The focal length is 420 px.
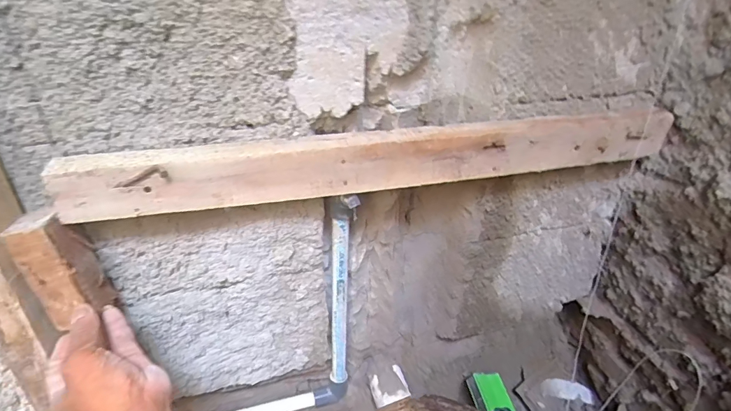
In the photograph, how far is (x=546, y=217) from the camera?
0.621 metres

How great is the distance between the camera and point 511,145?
1.612 ft

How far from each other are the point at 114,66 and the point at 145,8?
61 mm

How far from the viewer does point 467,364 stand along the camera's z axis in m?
0.746

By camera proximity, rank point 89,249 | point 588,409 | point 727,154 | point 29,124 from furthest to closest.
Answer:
point 588,409, point 727,154, point 89,249, point 29,124

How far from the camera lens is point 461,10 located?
1.560 feet

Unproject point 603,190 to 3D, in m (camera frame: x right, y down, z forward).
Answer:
(0.355, -0.022, 0.625)

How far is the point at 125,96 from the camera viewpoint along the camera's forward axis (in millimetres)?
399

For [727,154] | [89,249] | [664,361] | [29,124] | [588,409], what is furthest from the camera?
[588,409]

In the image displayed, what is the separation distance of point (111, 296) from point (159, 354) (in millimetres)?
130

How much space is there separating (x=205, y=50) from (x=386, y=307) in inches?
17.90

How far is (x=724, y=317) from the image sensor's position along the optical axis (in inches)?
19.89

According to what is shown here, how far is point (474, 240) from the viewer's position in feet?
1.989

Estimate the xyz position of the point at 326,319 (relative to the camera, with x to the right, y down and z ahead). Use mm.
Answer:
(-57, 165, 608)

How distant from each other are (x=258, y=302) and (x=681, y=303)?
1.876 feet

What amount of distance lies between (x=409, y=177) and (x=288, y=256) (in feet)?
0.601

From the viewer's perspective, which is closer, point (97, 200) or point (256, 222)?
point (97, 200)

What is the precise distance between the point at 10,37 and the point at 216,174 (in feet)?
0.646

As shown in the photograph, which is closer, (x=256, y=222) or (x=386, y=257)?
(x=256, y=222)

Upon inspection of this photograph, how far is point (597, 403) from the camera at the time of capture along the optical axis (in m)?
0.757

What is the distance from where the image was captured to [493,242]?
2.024 ft

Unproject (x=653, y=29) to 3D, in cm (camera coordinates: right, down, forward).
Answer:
(35.5, -21.7, 51.6)

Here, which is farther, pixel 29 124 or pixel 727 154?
pixel 727 154
